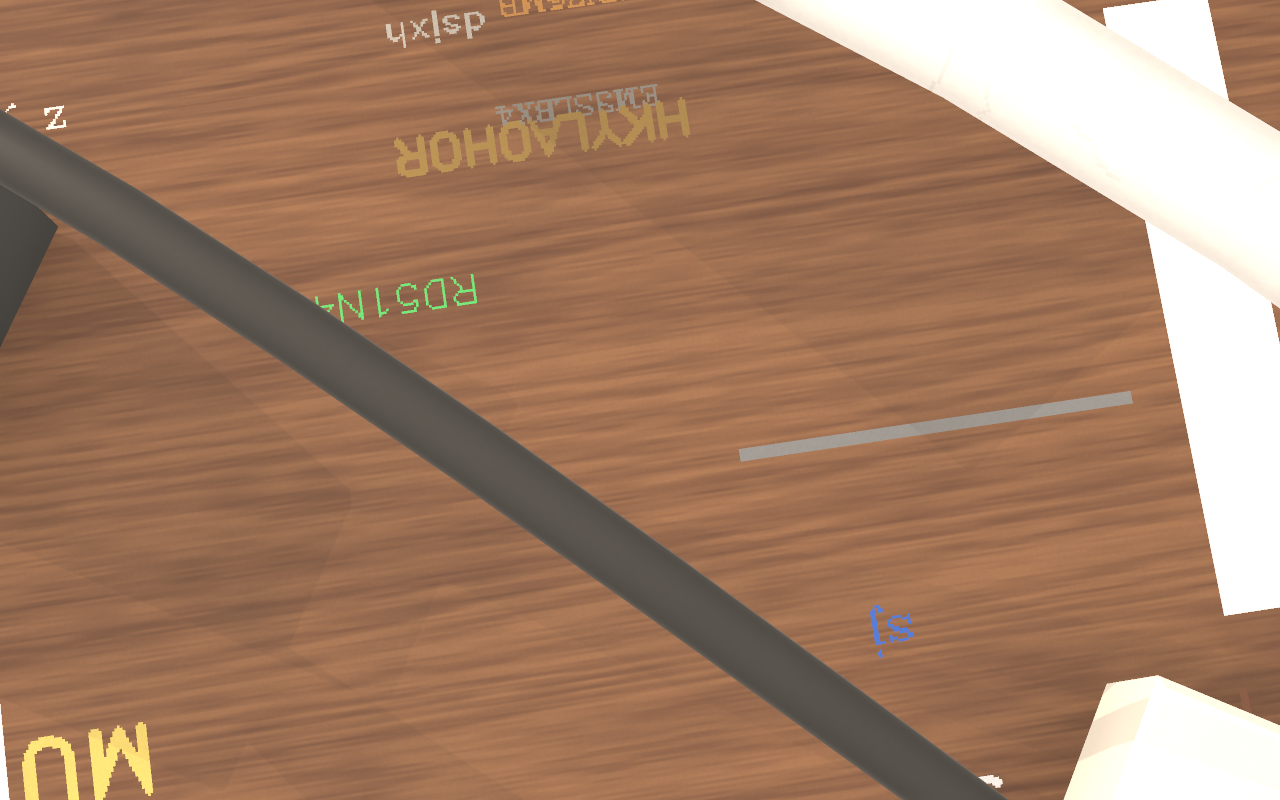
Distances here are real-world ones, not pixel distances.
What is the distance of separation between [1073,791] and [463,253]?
0.190m

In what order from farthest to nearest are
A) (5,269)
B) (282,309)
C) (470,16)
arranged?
(470,16) > (5,269) > (282,309)

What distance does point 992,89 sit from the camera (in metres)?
0.183

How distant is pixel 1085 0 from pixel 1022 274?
72 millimetres

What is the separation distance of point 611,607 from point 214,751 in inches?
3.84

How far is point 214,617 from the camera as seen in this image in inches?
18.82

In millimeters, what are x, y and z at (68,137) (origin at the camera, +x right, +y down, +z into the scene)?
(-139, -64, 498)

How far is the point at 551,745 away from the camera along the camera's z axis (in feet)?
1.554

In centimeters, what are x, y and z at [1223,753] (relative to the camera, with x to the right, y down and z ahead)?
(12.1, 7.3, 42.4)

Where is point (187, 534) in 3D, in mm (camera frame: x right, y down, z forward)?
(-106, 32, 481)

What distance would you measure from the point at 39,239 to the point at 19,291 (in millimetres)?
13

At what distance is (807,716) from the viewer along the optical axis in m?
0.253

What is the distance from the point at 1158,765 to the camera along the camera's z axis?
424 mm

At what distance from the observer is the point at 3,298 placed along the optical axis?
477 millimetres

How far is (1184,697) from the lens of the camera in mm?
426

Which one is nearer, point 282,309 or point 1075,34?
point 1075,34

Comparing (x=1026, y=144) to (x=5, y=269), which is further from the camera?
(x=5, y=269)

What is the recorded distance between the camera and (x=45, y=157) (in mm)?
249

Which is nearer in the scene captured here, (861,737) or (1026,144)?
(1026,144)

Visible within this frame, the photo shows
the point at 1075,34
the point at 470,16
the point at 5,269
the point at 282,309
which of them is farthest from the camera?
the point at 470,16

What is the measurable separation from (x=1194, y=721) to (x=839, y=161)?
0.523ft

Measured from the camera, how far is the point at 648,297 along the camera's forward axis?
0.492 meters

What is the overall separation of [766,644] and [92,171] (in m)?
0.100
